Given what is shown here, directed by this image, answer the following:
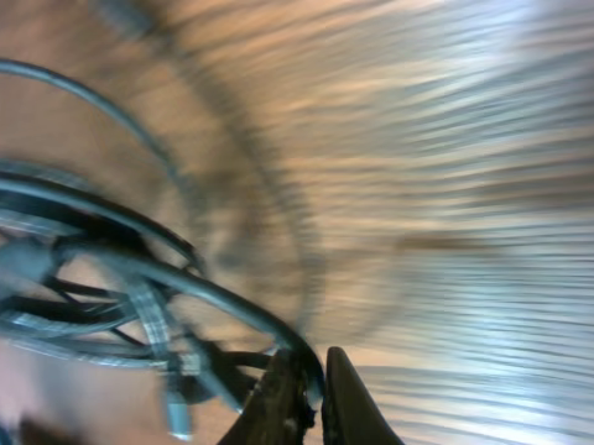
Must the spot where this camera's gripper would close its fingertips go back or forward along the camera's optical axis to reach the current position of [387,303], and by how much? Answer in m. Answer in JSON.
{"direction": "forward", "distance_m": 0.044}

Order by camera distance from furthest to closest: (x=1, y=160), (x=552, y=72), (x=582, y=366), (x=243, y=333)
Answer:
(x=1, y=160), (x=243, y=333), (x=582, y=366), (x=552, y=72)

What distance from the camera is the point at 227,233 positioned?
0.172 meters

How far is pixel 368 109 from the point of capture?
4.58 inches

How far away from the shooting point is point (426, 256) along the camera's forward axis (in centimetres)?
12.3

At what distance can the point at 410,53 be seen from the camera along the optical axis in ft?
0.342

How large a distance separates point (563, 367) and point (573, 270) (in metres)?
0.032

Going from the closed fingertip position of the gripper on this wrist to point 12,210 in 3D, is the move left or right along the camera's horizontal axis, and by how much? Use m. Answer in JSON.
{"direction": "left", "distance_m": 0.082}

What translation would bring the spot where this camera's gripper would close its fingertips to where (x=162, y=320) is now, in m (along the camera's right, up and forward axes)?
(-0.047, 0.004, 0.032)

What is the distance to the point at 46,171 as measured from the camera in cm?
24.4

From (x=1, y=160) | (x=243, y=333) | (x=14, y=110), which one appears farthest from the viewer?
(x=1, y=160)

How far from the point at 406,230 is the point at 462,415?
7.2cm

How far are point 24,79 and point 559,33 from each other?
244 millimetres

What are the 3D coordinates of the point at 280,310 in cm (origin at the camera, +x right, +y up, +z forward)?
(-0.7, -3.8, 17.2)

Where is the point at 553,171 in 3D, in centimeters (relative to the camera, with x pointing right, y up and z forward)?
(6.3, 1.3, 9.5)

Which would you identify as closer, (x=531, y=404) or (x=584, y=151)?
(x=584, y=151)

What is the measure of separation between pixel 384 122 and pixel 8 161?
260 millimetres

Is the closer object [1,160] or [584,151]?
[584,151]

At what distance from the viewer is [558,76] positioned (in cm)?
8.7

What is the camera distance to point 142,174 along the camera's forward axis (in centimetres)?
19.1

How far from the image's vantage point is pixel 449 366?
13.3 cm

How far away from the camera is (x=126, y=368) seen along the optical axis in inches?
11.30

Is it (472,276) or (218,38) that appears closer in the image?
(472,276)

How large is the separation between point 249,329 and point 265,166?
0.261 feet

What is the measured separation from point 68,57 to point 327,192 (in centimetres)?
14.3

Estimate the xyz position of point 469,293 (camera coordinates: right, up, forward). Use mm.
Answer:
(53, -22, 119)

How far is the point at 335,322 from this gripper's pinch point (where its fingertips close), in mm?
62
